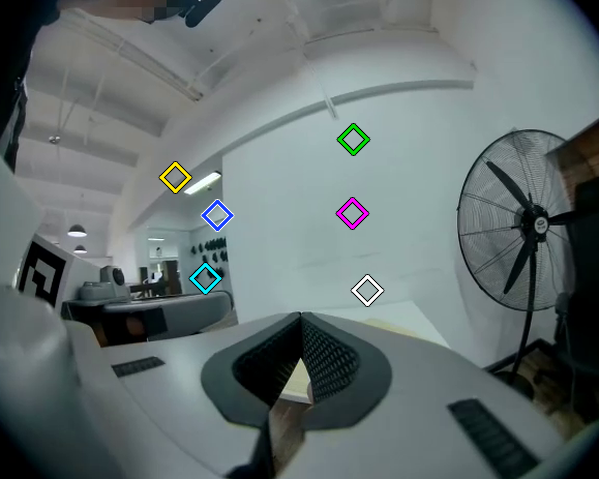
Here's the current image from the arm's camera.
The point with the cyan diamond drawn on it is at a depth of 4.639 m.
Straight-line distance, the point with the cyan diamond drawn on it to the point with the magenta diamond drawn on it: 5.273 m.
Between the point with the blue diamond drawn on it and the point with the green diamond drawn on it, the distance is 4.285 m.
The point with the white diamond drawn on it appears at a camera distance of 0.808 m.
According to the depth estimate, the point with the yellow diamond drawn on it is 1.605 m from the camera.
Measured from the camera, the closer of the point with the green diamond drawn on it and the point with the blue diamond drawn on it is the point with the green diamond drawn on it.
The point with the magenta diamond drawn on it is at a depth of 0.862 m.
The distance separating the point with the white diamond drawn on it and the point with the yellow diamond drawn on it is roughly 2.364 m.
